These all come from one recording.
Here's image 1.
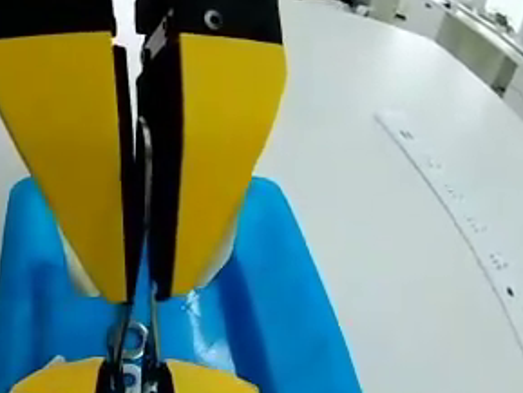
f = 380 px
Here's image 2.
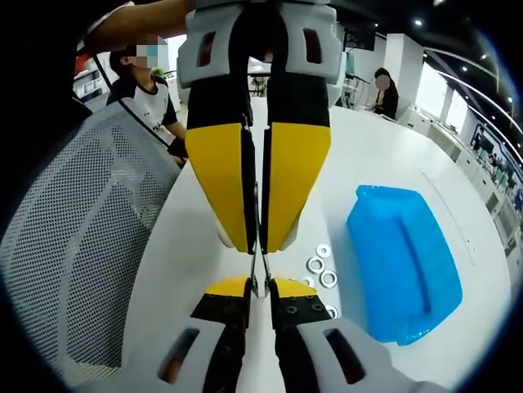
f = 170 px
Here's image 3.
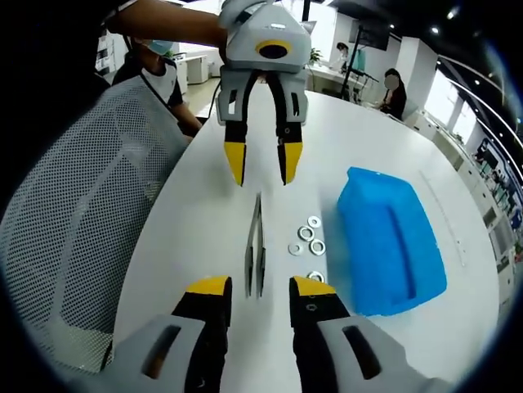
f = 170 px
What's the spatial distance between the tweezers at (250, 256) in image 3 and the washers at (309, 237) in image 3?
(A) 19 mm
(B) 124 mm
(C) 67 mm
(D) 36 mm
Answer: (C)
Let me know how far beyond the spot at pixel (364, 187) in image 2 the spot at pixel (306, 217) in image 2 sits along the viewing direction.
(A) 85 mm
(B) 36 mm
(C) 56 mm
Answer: (B)
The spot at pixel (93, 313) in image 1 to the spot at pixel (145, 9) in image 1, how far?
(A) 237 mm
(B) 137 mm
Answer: (B)
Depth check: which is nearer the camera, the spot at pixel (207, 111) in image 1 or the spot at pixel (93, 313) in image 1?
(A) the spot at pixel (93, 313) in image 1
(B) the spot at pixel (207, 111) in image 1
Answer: (B)
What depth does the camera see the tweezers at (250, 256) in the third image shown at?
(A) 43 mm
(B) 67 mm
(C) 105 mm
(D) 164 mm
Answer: (D)
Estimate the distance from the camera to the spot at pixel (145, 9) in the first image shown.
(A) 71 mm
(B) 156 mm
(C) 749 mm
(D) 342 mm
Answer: (A)
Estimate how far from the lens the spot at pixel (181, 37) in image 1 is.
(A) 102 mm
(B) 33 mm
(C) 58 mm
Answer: (C)
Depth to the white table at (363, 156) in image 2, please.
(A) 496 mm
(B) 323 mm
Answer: (B)
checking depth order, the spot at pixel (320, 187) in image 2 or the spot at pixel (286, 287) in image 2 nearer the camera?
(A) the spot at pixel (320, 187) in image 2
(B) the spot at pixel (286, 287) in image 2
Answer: (B)
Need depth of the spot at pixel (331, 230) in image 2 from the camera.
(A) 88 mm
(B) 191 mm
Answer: (B)
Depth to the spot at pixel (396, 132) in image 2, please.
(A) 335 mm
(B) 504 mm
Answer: (B)
